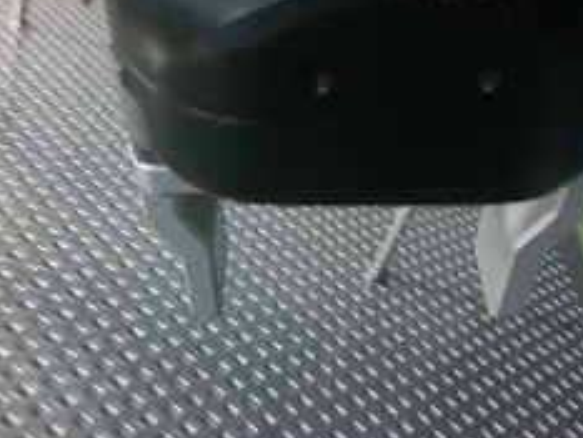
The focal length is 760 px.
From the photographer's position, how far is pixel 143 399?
15.05 inches

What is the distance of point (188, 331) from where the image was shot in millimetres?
436

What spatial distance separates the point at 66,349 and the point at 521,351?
0.308 m

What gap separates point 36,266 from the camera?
17.45 inches

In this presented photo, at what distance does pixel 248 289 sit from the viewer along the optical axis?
48.7 centimetres

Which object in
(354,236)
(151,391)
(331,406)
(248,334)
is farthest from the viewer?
(354,236)

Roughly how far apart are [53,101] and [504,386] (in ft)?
1.334

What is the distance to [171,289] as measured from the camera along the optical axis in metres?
0.467

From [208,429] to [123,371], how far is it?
0.181ft

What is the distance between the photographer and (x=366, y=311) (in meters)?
0.510

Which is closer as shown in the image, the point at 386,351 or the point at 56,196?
the point at 386,351

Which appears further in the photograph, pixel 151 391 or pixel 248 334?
pixel 248 334

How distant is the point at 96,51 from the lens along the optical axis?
2.374 ft

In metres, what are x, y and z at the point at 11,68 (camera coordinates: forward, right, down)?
(0.642, -0.231, -0.123)

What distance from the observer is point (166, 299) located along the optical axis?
45.3 cm

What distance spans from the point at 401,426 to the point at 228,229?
0.631ft

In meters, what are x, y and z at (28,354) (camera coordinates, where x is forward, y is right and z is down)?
(0.385, -0.134, 0.069)

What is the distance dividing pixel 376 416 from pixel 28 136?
1.068 feet

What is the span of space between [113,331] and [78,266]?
59mm

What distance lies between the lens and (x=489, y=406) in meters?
0.466

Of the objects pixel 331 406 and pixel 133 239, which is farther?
pixel 133 239

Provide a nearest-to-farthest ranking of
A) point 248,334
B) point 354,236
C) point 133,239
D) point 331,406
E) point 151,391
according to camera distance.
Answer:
point 151,391 < point 331,406 < point 248,334 < point 133,239 < point 354,236

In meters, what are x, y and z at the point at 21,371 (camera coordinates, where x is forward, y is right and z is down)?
(0.374, -0.134, 0.076)
